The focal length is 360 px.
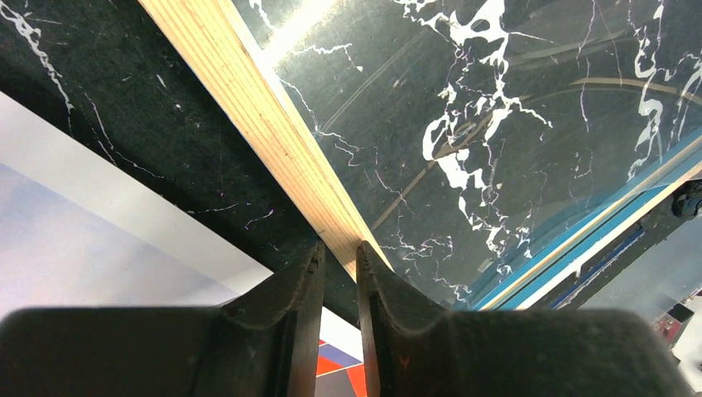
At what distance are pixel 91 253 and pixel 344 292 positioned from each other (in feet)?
0.38

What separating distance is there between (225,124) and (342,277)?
0.10 meters

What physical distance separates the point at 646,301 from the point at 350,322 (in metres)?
0.57

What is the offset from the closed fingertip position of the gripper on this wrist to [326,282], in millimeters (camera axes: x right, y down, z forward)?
(-7, 22, 29)

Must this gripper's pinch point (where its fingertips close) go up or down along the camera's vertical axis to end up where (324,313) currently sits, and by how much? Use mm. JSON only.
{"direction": "down", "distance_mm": 40}

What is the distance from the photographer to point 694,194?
14.16 inches

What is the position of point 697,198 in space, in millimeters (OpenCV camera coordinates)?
(364, -3, 365)

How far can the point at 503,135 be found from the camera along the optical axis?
0.606 ft

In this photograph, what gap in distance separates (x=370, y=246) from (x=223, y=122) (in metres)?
0.07

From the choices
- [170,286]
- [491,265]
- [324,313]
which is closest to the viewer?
[170,286]

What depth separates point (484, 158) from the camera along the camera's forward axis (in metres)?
0.19

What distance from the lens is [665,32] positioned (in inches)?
7.99

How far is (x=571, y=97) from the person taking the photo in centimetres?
19.4

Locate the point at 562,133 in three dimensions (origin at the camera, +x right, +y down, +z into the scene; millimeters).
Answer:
(128, -40, 208)

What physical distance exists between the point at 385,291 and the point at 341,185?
0.06 meters

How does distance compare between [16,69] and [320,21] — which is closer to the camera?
[16,69]

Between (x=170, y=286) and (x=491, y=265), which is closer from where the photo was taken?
(x=170, y=286)

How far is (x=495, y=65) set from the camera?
6.22 inches

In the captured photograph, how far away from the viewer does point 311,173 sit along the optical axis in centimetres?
12.6

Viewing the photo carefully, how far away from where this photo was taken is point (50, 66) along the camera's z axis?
9.0cm

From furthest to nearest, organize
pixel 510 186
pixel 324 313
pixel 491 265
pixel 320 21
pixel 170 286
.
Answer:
pixel 491 265 → pixel 510 186 → pixel 324 313 → pixel 170 286 → pixel 320 21

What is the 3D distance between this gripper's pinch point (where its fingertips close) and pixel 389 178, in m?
0.04

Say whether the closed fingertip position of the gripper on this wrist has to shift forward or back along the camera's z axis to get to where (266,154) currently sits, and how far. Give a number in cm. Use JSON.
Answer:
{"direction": "back", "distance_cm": 3.2}

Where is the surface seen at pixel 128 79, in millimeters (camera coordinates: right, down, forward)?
(-61, -34, 100)

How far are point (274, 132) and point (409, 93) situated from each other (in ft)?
0.20

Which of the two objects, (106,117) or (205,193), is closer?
(106,117)

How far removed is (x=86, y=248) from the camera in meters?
0.11
